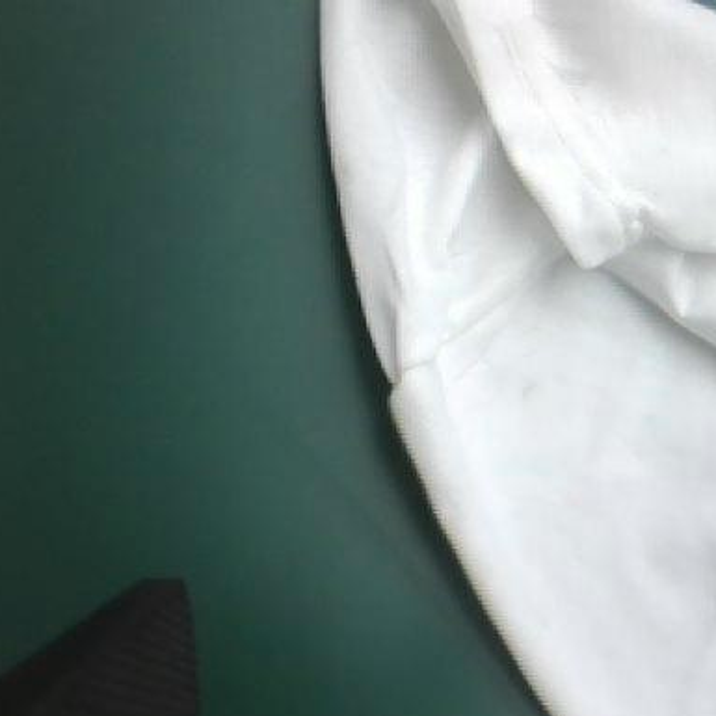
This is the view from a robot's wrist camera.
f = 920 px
Is the pointing axis of your fingers within 3 cm of the white T-shirt at pixel 713,352? Format: JSON -> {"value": false}
By how much should the gripper move forward to bring its tips level with the white T-shirt at pixel 713,352 in centimeters? Format: JSON -> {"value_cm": 16.3}
